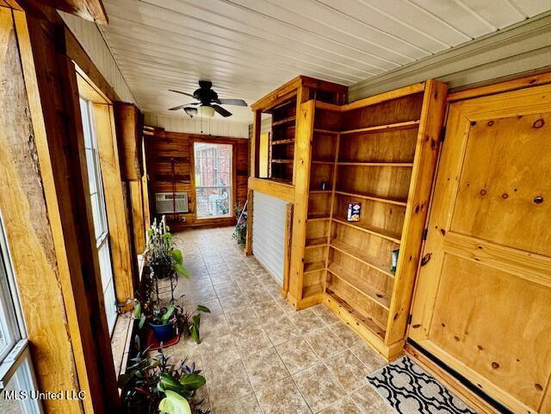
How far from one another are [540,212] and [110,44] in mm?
3163

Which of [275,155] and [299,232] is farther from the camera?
[275,155]

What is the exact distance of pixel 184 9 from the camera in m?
1.30

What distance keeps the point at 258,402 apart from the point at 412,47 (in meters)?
2.84

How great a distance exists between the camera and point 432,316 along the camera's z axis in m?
1.87

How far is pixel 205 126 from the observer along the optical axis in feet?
17.5

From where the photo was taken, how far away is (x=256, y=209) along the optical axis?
3.68 m

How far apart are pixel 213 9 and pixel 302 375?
2655 mm

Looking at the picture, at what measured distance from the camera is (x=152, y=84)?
275cm

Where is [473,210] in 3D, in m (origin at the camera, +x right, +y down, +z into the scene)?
(1.42, 0.02, 1.57)

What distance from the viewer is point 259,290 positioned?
2.99 m

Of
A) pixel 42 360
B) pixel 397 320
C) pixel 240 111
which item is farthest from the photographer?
pixel 240 111

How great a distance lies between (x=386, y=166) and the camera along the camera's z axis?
2115 millimetres

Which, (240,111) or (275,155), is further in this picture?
(240,111)

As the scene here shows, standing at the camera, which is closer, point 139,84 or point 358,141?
point 358,141

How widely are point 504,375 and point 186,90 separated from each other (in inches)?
164

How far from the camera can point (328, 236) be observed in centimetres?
265

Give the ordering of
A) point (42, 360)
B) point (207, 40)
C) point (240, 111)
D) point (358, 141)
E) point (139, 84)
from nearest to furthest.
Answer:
point (42, 360) < point (207, 40) < point (358, 141) < point (139, 84) < point (240, 111)

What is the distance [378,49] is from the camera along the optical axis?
169 cm

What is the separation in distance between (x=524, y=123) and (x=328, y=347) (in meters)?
2.23

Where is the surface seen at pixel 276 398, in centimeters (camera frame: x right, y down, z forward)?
(1, 141, 161)

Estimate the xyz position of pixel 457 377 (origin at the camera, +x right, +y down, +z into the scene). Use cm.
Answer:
(142, 133, 171)

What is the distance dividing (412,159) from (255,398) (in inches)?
89.6
